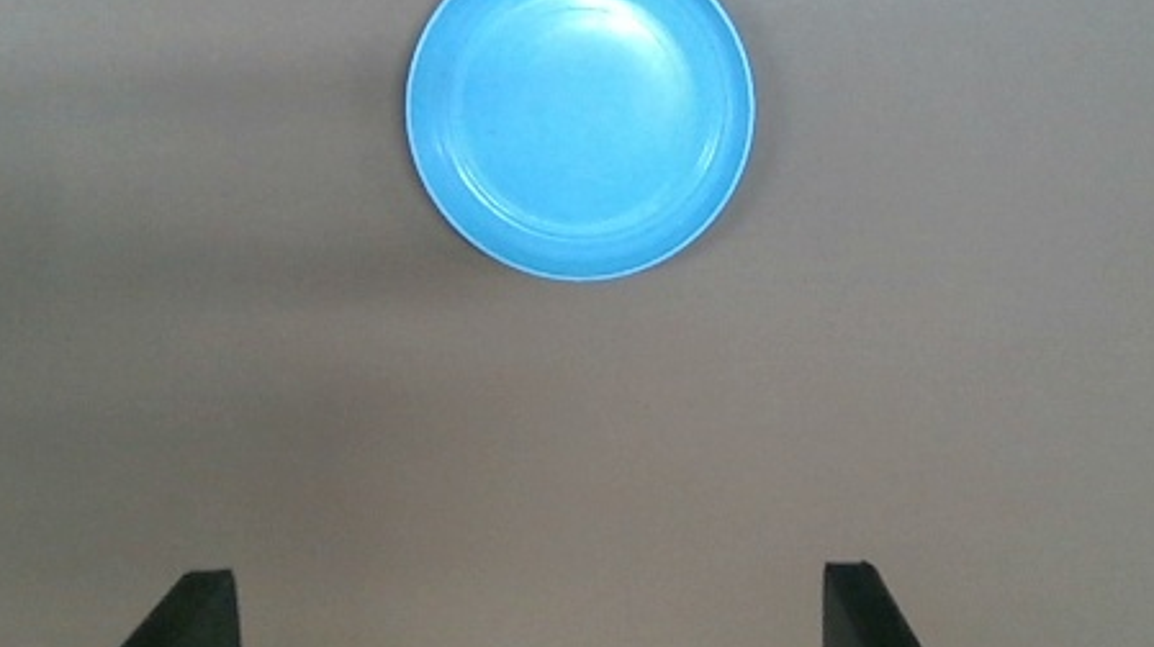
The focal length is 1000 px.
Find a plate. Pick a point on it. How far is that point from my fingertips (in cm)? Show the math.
Where the fingertips would meet: pixel (532, 581), depth ≈ 16.4 cm
Plate: pixel (582, 106), depth ≈ 57.7 cm
Forward = object depth - fingertip depth = 57.7 - 16.4 = 41.3 cm
Right of the fingertips ≈ 0.2 cm
Down from the fingertips ≈ -12.5 cm
Straight-line distance = √(forward² + right² + down²) = √(41.3² + 0.2² + (-12.5)²) = 43.2 cm
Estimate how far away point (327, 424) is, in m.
0.64
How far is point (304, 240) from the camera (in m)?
0.61
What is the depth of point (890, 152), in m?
0.59
